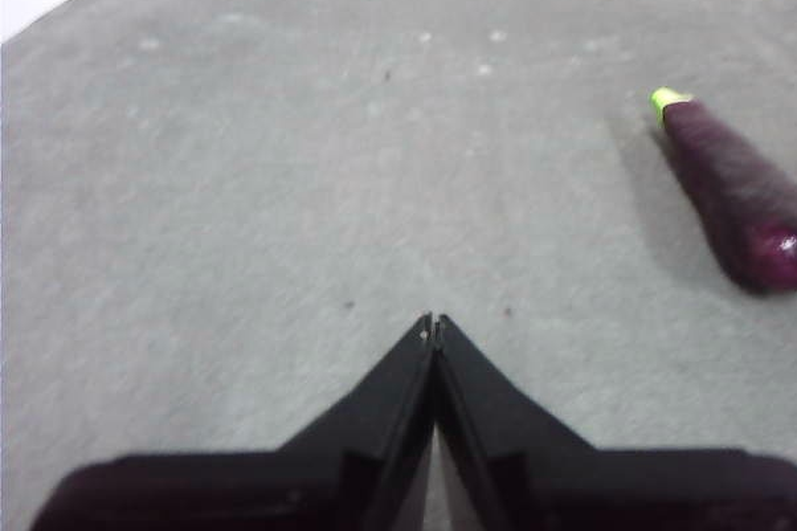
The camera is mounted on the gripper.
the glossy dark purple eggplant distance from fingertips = 22.0 cm
